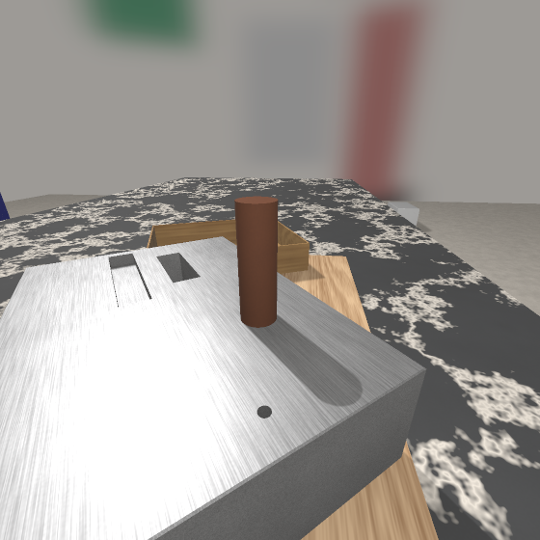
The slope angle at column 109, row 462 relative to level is 0°.
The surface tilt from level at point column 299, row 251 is 90°.
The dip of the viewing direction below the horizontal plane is 23°.
